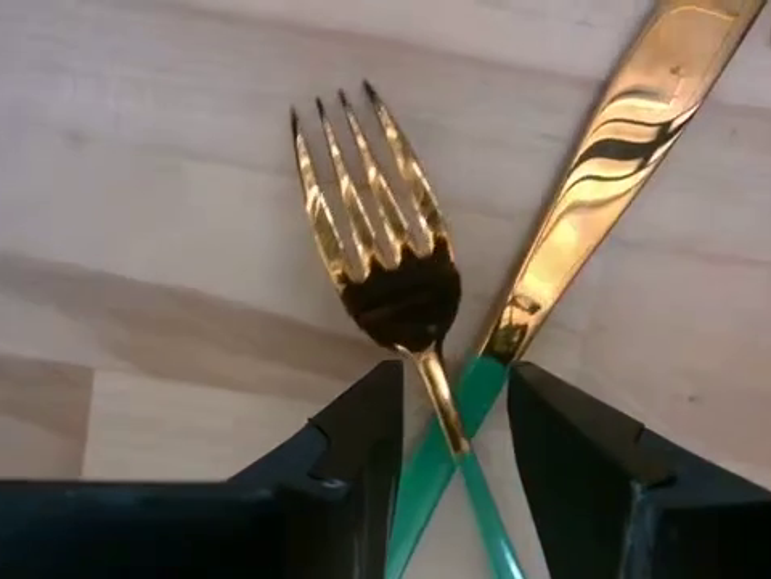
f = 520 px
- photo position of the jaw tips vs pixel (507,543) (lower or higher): higher
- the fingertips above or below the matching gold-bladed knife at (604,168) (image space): below
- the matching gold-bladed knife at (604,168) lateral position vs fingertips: 1.3 inches right
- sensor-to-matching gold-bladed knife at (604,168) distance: 4.2 inches
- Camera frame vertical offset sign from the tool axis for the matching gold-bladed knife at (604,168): up
